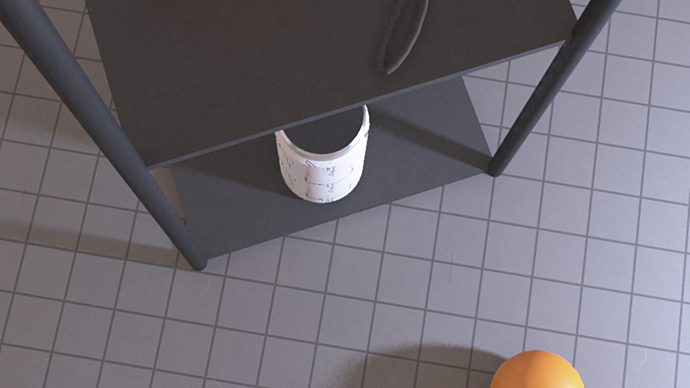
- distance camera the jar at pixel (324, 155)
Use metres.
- 0.742 m
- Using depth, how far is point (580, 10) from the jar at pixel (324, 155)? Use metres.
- 0.352 m
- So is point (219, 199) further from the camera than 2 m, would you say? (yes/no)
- no
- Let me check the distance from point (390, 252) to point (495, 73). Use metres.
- 0.203 m
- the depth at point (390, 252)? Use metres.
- 0.881 m
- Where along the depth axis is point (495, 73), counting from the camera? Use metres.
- 0.925 m
